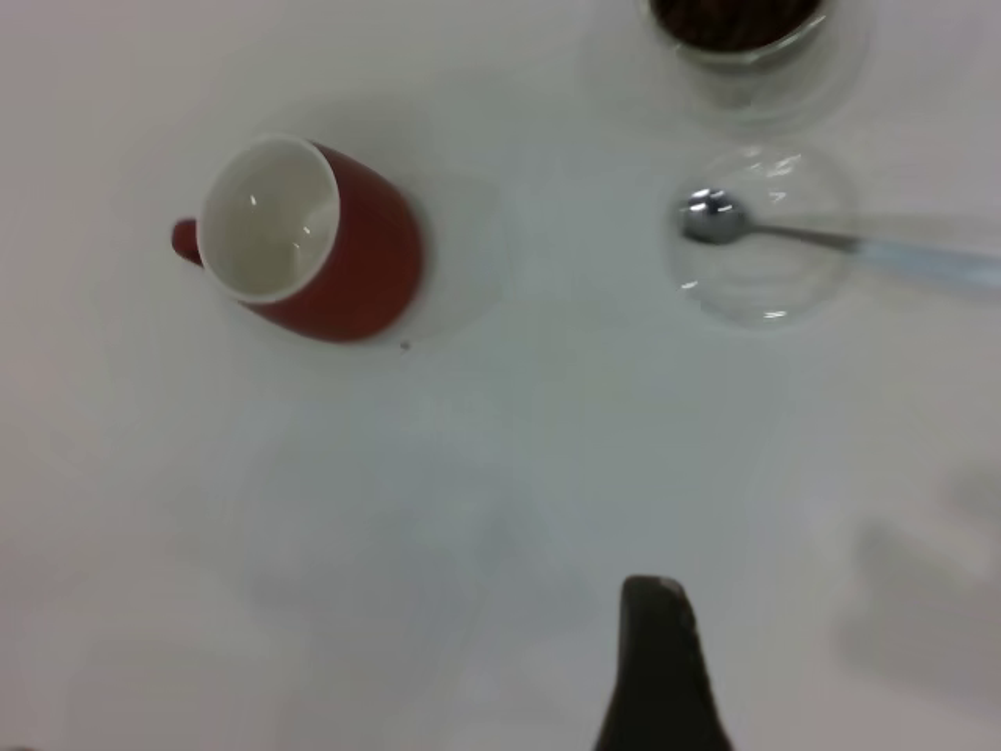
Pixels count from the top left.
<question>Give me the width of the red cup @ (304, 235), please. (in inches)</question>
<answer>4.5 inches or so.</answer>
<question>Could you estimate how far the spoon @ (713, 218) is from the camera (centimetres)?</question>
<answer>I'd estimate 46.4 centimetres.</answer>
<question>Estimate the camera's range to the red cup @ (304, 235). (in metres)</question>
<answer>Its depth is about 0.530 metres.</answer>
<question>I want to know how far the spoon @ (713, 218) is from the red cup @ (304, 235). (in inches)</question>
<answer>8.8 inches</answer>
